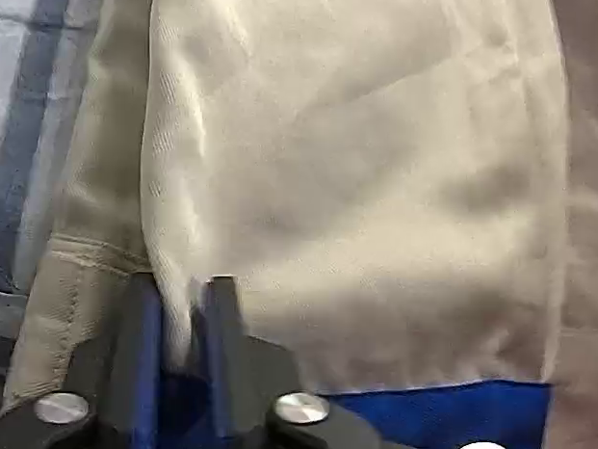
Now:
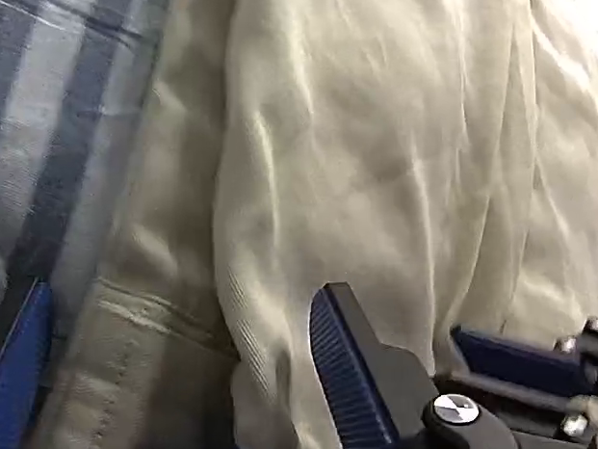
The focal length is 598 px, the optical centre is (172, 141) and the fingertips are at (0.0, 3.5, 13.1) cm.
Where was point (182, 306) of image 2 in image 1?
[124, 246]
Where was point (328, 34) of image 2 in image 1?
out of view
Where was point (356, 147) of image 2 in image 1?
[313, 75]
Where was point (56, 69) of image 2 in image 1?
[4, 69]
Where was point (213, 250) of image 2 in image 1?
[141, 190]
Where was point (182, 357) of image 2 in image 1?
[127, 290]
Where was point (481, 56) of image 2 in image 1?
out of view
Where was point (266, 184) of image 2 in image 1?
[189, 115]
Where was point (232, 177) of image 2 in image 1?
[153, 119]
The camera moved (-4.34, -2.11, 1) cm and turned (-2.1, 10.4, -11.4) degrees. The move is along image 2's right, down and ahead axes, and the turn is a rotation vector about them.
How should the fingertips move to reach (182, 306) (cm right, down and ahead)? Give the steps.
Same point in image 1: (124, 246)
Lens distortion: small
Without the rotation = (124, 246) rotated by (2.1, -10.4, 11.4) degrees = (-5, 204)
Disparity in x = -5 - 182 = -187 px
Pixels from centre = -5 - 172 = -177 px
Depth = (focal length · move right - pixels from centre · move ahead) / disparity = (598 · (-4.34) - (-177) · 1) / (-187) = (-2595.32 - (-177)) / (-187) = -2418.32 / (-187) = 12.9 cm
Right of the camera = (x - centre x) · depth / focal length = (182 - 172) · 12.9 / 598 = 0.2 cm
Down from the camera = (y - centre y) · depth / focal length = (306 - 141) · 12.9 / 598 = 3.6 cm
From the fingertips = (right, down, depth) - fingertips = (0.2, 3.6, 12.9) - (0.0, 3.5, 13.1) = (0.2, 0.1, -0.2) cm
Would closing now pinch that exact spot? yes
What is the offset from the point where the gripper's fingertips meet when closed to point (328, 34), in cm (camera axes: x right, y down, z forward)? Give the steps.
Same point in image 1: out of view, so can't triangulate
Estimated depth ≈ 18.7 cm
Right of the camera ≈ 5.1 cm
Down from the camera ≈ -3.5 cm
From the fingertips = (right, down, depth) - fingertips = (5.1, -3.5, 18.7) - (0.0, 3.5, 13.1) = (5.1, -7.0, 5.6) cm
Would closing now pinch that exact spot? no
